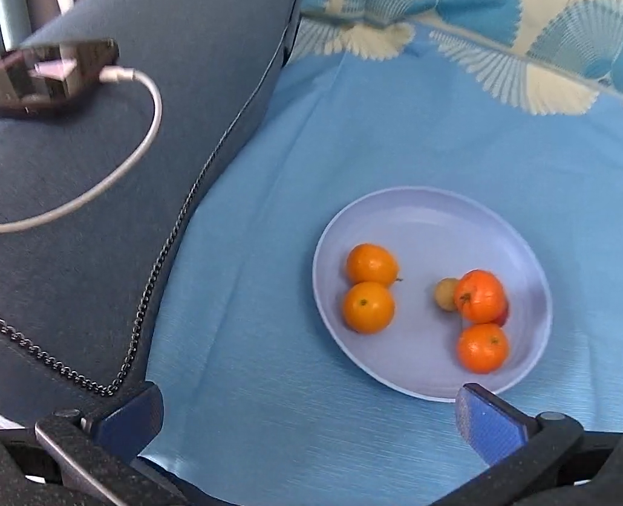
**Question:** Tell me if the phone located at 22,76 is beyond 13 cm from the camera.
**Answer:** Yes

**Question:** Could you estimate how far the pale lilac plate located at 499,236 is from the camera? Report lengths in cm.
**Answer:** 36.9 cm

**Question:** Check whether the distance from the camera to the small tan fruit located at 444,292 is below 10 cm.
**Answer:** No

